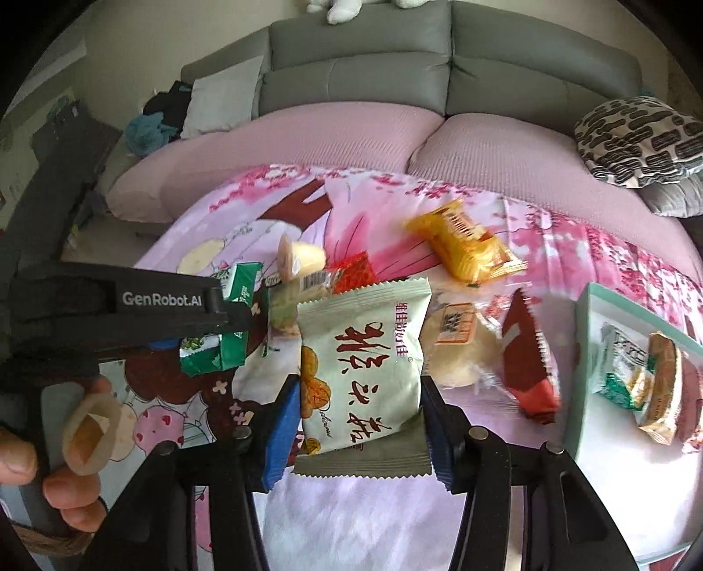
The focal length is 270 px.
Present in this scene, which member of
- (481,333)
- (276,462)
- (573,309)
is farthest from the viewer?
(573,309)

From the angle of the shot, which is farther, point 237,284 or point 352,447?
point 237,284

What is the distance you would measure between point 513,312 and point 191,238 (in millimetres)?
369

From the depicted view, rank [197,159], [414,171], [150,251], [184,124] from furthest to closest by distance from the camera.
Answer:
[184,124]
[197,159]
[414,171]
[150,251]

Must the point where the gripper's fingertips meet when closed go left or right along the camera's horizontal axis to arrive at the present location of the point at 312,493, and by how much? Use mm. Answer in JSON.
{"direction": "left", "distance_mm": 29}

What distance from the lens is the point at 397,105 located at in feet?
2.25

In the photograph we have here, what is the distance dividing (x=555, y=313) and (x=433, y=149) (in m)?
0.40

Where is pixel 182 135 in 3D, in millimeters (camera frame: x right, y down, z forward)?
(-791, -795, 846)

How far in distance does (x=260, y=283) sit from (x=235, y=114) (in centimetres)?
109.1

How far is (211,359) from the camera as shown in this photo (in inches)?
5.75

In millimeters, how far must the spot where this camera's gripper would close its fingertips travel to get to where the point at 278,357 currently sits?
100

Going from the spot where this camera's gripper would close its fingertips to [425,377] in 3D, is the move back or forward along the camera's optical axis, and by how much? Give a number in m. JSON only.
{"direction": "back", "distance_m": 0.020}

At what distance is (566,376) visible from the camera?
0.530 feet

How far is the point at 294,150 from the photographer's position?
0.50m

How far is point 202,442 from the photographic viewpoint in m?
0.17

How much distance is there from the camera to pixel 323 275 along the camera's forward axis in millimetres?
212

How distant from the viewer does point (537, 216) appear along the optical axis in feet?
0.91

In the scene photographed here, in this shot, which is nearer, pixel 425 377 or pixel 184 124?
pixel 425 377

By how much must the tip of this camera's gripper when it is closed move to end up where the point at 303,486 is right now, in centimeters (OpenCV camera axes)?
(-3.5, 7.8, 1.7)

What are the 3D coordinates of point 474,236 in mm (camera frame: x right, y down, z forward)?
(96, -60, 200)

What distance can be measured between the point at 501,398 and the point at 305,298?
16.2 centimetres

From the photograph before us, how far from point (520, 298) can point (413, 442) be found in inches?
4.13

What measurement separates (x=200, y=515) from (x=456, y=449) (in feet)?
0.63

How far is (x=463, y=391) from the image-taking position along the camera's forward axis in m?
0.17

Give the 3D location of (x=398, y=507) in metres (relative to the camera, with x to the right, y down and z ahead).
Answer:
(0.026, 0.122, 0.133)

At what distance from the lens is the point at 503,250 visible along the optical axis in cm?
20.3

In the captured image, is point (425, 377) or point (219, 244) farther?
point (219, 244)
